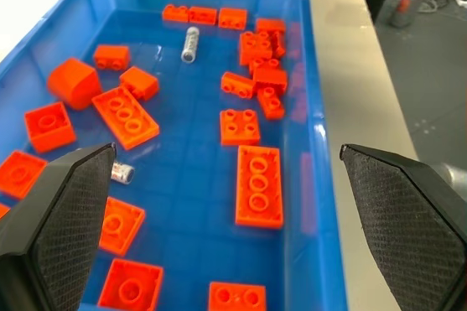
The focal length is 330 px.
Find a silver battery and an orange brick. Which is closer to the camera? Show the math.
Silver battery: pixel (123, 172), depth ≈ 22.7 cm
Orange brick: pixel (233, 302), depth ≈ 16.8 cm
Comparison: 16.8 < 22.7
Closer: orange brick
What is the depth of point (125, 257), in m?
0.194
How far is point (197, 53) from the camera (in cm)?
32.7
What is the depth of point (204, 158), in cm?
24.3
